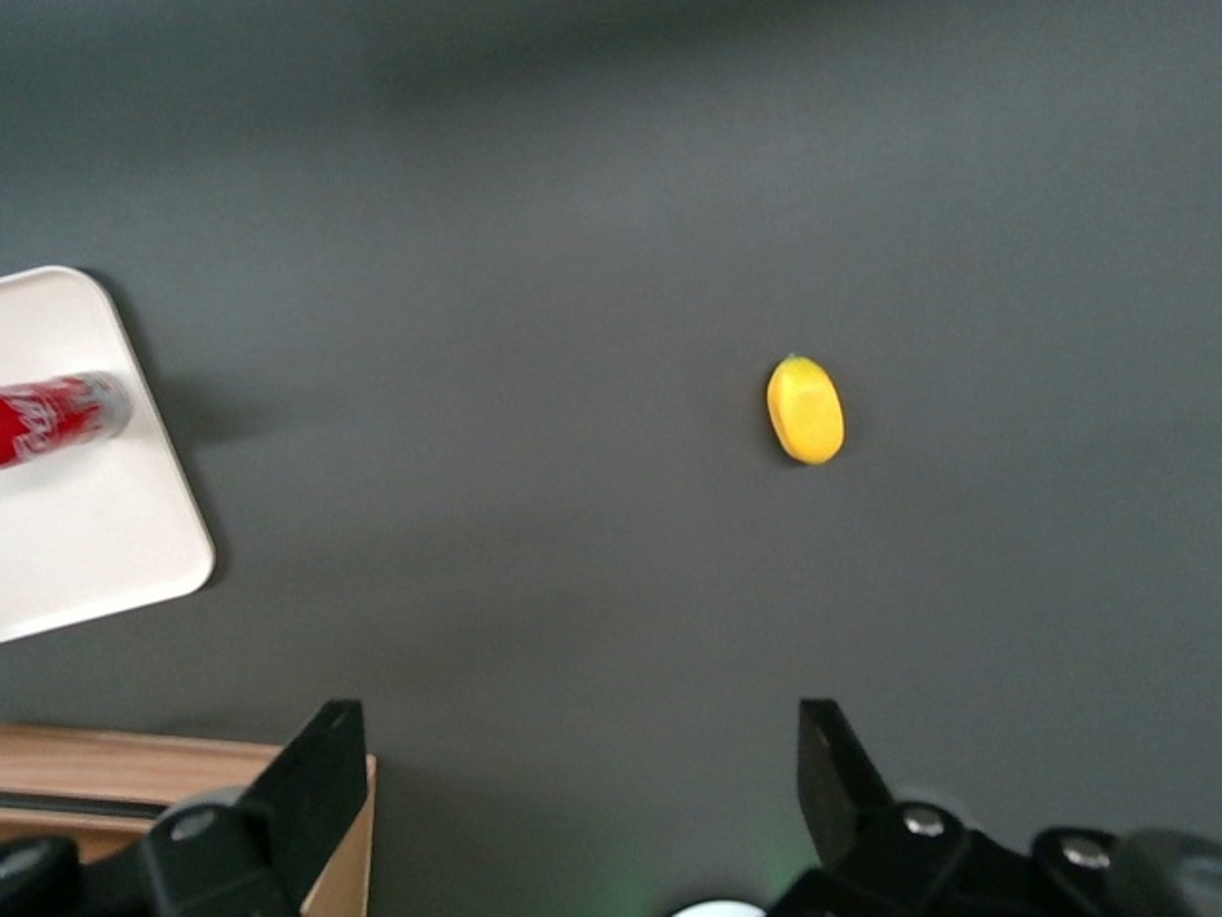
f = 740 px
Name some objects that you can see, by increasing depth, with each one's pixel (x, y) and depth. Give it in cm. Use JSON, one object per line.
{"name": "red soda can", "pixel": [41, 419], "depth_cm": 47.0}
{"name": "yellow mango", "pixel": [806, 415], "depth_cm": 55.0}
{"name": "wooden box", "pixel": [151, 772], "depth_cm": 57.0}
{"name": "white tray", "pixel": [105, 526], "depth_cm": 57.6}

